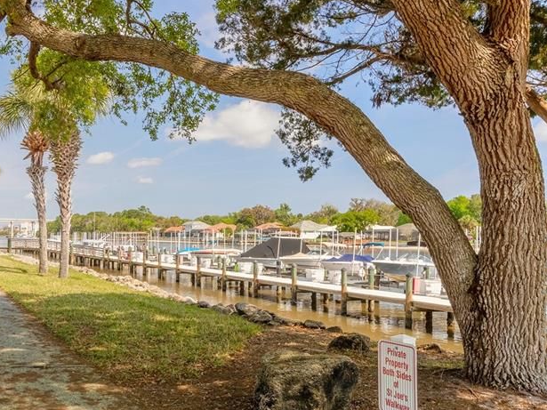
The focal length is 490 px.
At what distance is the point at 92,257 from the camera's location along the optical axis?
3799cm

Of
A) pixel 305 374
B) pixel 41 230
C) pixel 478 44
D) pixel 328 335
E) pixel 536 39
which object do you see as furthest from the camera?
pixel 41 230

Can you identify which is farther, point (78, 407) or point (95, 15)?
point (95, 15)

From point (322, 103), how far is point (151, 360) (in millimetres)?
3612

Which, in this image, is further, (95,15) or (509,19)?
(95,15)

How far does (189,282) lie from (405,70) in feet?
76.3

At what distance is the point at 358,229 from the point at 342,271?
39.3 m

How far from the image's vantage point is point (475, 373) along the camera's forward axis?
4595mm

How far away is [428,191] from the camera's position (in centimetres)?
453

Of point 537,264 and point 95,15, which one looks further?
point 95,15

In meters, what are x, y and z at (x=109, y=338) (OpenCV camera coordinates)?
(-2.38, 1.94, 6.77)

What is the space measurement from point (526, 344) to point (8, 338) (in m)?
6.51

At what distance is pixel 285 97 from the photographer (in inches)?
178

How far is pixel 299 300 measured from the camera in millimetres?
21197

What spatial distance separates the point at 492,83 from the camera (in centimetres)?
444

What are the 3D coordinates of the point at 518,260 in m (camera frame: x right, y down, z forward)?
(2.13, 0.49, 4.45)

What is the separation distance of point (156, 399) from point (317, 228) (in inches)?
1422

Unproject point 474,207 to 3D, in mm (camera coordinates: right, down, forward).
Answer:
(25182, 495, 64327)

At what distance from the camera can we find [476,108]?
4.49 metres

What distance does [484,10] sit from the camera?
22.0 ft

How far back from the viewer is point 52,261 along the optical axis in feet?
127

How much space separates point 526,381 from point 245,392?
2.53 metres

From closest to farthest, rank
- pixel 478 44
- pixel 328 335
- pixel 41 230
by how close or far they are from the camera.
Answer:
pixel 478 44 < pixel 328 335 < pixel 41 230
